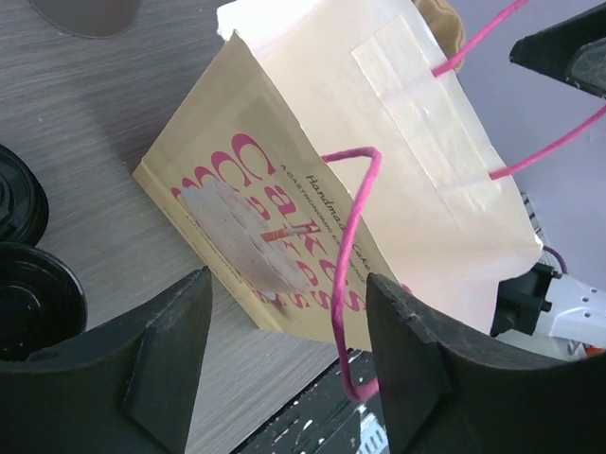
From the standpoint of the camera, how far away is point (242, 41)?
6.81 inches

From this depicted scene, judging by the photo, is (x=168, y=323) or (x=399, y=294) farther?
(x=399, y=294)

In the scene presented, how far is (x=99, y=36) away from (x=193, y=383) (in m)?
0.397

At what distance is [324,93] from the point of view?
0.265 metres

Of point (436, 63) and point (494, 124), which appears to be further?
point (494, 124)

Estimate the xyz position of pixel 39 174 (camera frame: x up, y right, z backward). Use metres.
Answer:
(0.046, -0.233, -0.353)

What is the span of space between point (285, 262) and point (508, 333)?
38.7 cm

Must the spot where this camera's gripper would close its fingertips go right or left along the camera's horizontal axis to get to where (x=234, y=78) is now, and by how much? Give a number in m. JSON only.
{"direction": "left", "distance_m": 0.027}

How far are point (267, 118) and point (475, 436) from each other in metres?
0.163

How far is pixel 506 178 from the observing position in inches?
9.98

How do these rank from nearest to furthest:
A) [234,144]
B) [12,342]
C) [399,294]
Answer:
[399,294] < [234,144] < [12,342]

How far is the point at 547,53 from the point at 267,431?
417 mm

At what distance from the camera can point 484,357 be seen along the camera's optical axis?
0.232ft

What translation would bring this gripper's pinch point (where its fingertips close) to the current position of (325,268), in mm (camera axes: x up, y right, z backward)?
(-7, 19, -104)

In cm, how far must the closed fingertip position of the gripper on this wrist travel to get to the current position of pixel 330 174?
6.3

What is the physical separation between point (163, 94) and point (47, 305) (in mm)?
240

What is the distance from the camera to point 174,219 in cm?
39.2

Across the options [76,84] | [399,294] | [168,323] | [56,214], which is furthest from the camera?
[76,84]

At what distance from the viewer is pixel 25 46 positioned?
0.362m

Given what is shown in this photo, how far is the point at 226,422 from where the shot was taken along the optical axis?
1.347 feet

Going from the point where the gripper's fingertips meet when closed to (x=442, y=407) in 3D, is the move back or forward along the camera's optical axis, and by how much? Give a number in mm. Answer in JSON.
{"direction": "back", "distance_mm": 78}

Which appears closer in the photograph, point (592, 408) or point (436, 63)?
point (592, 408)

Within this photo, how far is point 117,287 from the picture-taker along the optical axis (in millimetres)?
374

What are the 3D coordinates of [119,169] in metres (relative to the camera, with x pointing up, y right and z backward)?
(0.056, -0.177, -0.392)

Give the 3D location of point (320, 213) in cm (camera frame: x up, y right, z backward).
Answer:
(0.7, 0.9, -21.6)

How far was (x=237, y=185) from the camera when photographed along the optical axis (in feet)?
0.849

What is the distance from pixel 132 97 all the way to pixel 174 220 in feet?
0.442
